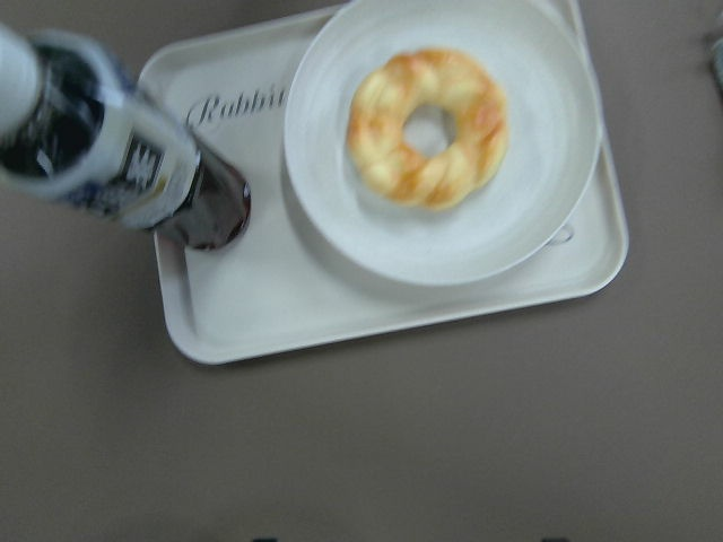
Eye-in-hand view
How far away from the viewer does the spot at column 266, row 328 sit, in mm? 340 mm
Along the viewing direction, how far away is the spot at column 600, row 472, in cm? 31.7 cm
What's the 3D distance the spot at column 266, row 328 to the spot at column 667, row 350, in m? 0.251 m
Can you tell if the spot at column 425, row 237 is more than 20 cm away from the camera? Yes
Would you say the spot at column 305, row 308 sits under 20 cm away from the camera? No
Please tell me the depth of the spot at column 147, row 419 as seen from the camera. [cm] 34.2 cm
